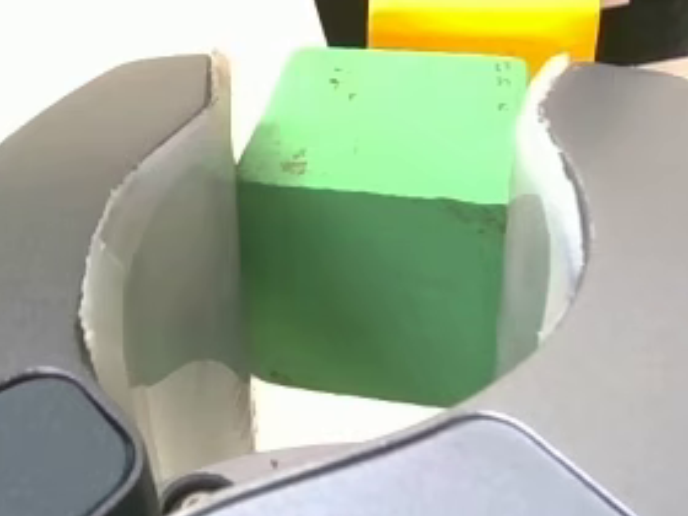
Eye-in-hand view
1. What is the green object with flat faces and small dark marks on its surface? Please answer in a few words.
A green cube-shaped block.
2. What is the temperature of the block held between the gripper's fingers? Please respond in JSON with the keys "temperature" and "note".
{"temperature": null, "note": "The temperature of the block cannot be determined from the photo."}
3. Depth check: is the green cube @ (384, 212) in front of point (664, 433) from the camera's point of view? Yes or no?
no
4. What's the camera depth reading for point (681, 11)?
249mm from the camera.
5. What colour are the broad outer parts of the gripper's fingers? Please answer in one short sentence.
The broad outer parts of the gripper's fingers are grey.
